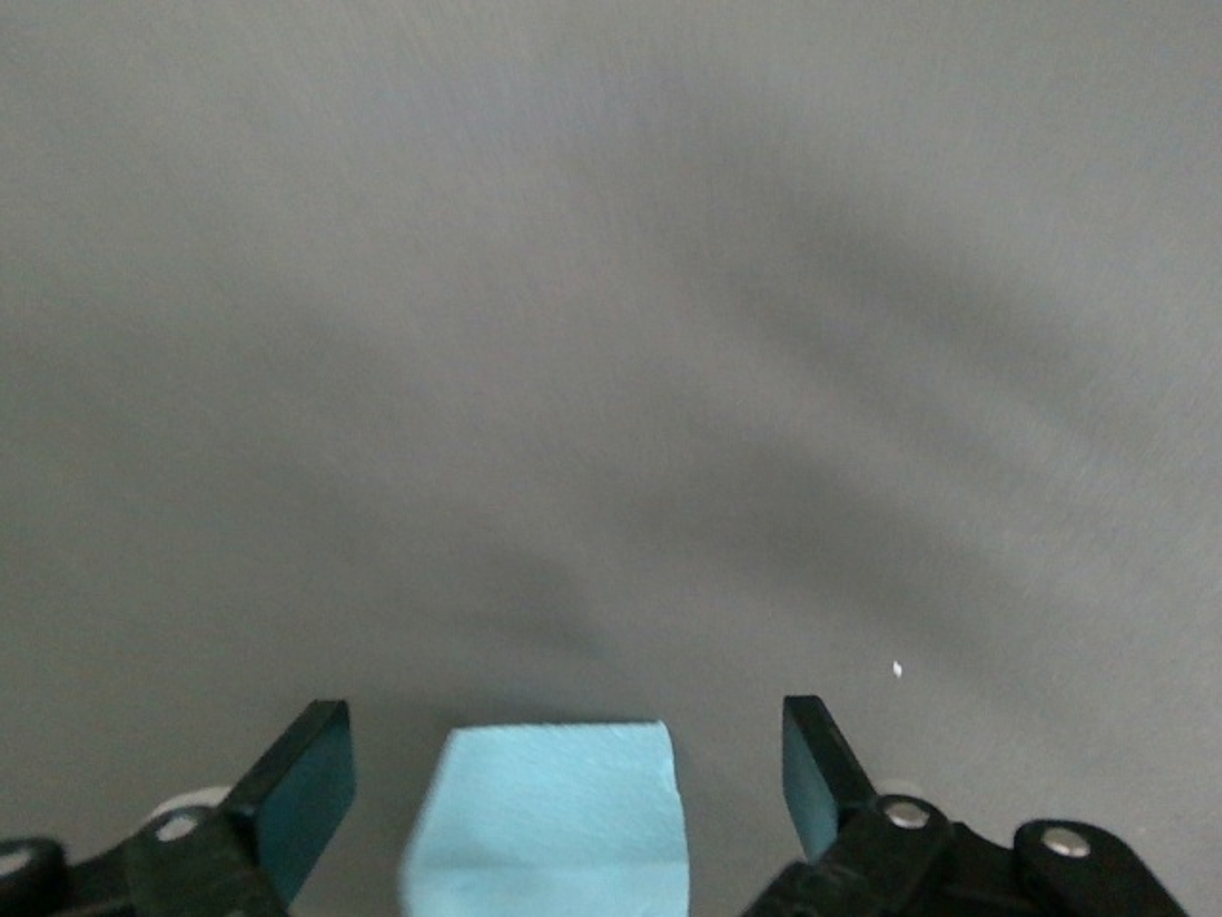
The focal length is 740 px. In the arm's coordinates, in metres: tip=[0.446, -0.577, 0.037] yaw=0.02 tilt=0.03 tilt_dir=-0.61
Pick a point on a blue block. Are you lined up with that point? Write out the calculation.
Blue block: at (545, 820)
Where the gripper would land: (577, 674)
Offset right in the image ~ -0.006 m
Offset up in the image ~ -0.019 m
Image right, in the arm's axes = (cos(yaw), sin(yaw)) = (cos(0.02), sin(0.02)) = (1.000, 0.020)
Image up, in the arm's axes = (-sin(yaw), cos(yaw)) = (-0.020, 1.000)
Move = offset right * image right + offset up * image up = -0.006 * (1.000, 0.020) + (-0.019) * (-0.020, 1.000) = (-0.006, -0.019) m
Target = tip + move = (0.446, -0.577) + (-0.006, -0.019) = (0.440, -0.596) m
Length of the move = sqrt((-0.006)**2 + (-0.019)**2) = 0.01992 m
Lined up (within 0.02 m)? 0.01992 < 0.02, so yes
